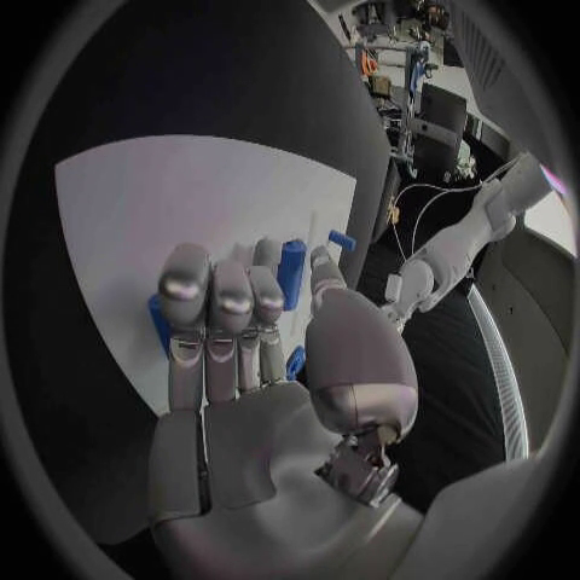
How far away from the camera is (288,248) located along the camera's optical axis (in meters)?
0.148

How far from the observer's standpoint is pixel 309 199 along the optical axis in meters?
0.178

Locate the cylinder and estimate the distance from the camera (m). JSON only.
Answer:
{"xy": [291, 271], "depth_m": 0.154}

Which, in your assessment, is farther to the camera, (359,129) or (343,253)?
(343,253)

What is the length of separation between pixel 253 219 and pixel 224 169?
0.136ft

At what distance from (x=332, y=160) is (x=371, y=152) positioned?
213 millimetres

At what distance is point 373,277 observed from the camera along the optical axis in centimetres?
183.1

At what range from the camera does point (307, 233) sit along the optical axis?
19.8 cm

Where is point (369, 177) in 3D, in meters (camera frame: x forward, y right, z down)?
(0.346, 0.213, -0.228)

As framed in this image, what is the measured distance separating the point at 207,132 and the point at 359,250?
53.6cm

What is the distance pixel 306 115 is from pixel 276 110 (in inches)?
1.73

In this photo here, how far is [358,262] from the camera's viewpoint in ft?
1.871

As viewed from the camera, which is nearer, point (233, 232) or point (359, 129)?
point (233, 232)

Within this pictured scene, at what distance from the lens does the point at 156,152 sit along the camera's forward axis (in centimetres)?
5.9

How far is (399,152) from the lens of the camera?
81.3cm

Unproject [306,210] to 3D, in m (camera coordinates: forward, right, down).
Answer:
(0.180, 0.025, -0.073)

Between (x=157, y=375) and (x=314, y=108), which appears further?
(x=314, y=108)

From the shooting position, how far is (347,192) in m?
0.256
